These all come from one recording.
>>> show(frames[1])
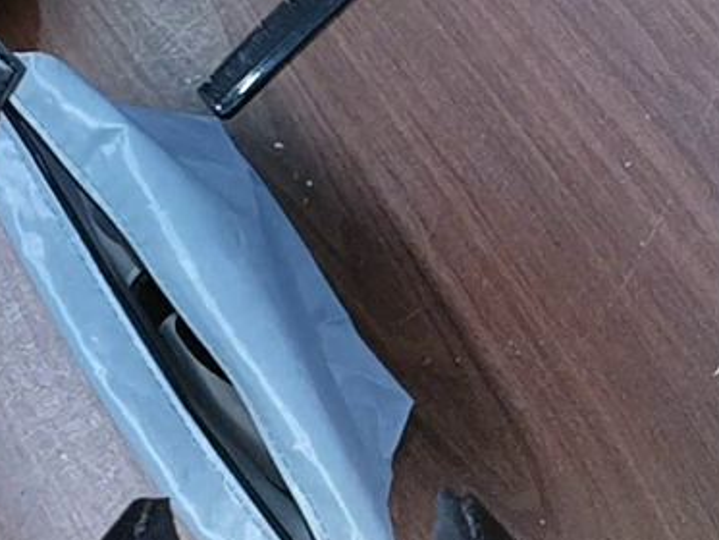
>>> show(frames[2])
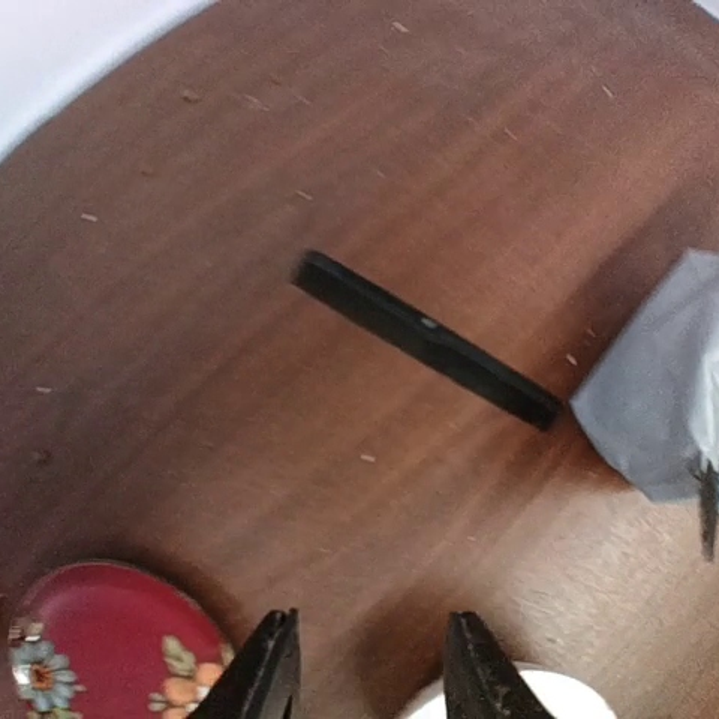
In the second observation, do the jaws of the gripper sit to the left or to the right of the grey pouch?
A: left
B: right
A
